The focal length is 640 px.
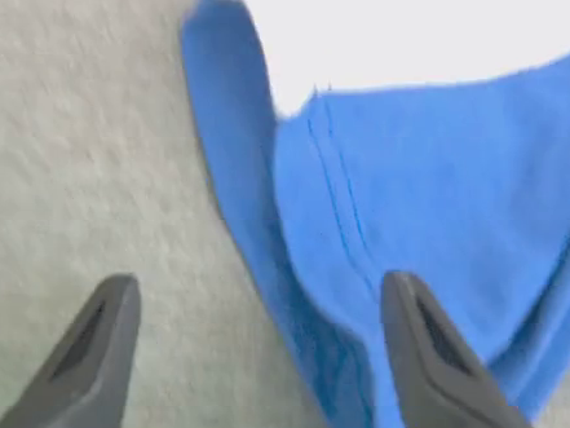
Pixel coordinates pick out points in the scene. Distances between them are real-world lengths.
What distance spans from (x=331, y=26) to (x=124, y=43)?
53 millimetres

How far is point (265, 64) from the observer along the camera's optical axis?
162 millimetres

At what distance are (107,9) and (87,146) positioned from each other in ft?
0.11

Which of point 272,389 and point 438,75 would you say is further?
point 438,75

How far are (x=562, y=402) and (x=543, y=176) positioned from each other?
0.07 m

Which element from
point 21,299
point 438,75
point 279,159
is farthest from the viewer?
point 438,75

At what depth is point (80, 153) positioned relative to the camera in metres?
0.14

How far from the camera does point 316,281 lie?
15.0 cm

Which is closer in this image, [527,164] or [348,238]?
[348,238]

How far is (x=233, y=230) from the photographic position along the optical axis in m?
0.15

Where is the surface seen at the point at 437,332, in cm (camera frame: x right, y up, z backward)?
(2.2, -1.8, -9.6)

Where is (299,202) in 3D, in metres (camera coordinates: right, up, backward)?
(0.003, 0.003, -0.154)

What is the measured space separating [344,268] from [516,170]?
62mm

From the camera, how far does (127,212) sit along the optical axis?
14.5cm

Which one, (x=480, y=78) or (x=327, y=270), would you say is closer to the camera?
(x=327, y=270)

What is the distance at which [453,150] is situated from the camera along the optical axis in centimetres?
17.5

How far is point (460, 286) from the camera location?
0.16 m

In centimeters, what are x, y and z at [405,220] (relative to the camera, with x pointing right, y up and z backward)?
(3.0, -0.1, -16.4)

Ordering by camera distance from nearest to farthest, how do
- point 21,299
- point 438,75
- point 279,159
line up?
point 21,299
point 279,159
point 438,75

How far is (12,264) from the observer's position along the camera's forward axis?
0.13 m

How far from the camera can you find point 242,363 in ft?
0.50
